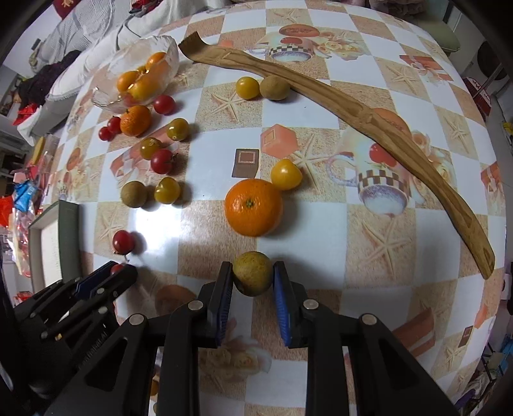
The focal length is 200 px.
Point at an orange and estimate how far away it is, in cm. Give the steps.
Location: (253, 204)
Endpoints: (224, 207), (282, 207)
Apparent size = 282 - 224 = 58 px
Physical size ~ 3.6 cm
Depth = focal length * physical size / apparent size = 200 * 3.6 / 58 = 12.4 cm
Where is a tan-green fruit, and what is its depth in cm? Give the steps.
Location: (252, 266)
Endpoints: (234, 275), (272, 271)
Apparent size = sqrt((272 - 234)**2 + (275 - 271)**2) = 38 px
Physical size ~ 2.1 cm
Depth = focal length * physical size / apparent size = 200 * 2.1 / 38 = 11.1 cm
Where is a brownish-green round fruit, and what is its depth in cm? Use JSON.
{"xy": [275, 88], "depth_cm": 13.9}
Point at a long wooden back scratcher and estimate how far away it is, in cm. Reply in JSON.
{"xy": [348, 108], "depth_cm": 13.3}
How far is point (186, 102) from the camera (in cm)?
17.6
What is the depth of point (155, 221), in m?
0.16
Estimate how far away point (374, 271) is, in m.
0.12
